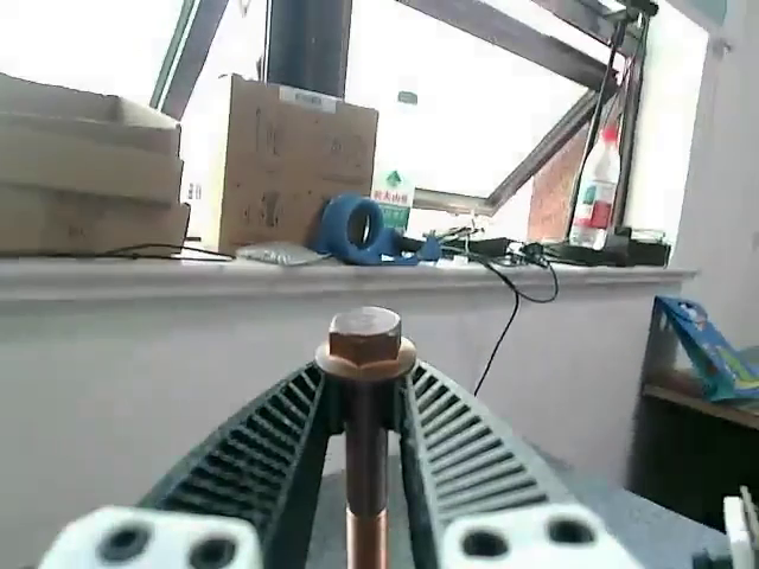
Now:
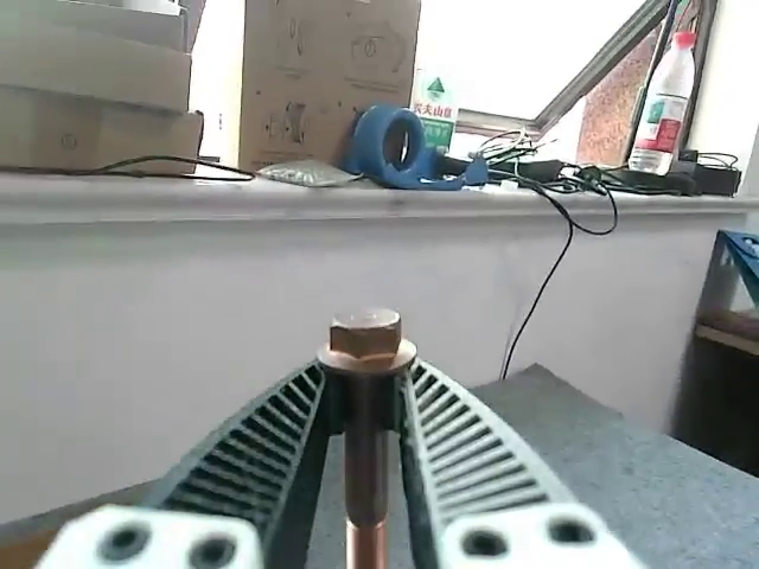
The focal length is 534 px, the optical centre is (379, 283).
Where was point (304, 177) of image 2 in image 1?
[278, 257]
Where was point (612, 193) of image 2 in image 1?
[553, 266]
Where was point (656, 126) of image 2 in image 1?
[590, 206]
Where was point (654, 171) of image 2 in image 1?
[591, 245]
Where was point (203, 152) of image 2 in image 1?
[189, 235]
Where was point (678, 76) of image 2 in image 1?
[606, 165]
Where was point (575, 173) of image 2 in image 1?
[520, 248]
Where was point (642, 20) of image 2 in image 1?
[574, 117]
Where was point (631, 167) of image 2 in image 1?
[571, 242]
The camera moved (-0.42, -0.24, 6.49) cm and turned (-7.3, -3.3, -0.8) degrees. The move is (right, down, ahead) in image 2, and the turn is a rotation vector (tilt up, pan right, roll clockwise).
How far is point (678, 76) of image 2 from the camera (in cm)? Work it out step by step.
In image 1: (606, 165)
Lens distortion: small
Without the rotation = (606, 165) rotated by (7.3, 3.3, 0.8) degrees = (655, 90)
Parallax in x = 655 - 678 = -23 px
Pixels from centre = 655 - 379 = 276 px
Depth = (focal length × move right - pixels from centre × move ahead) / parallax = (534 × (-0.42) - 276 × 6.49) / (-23) = (-224.28 - 1791.24) / (-23) = -2015.52 / (-23) = 87.6 cm
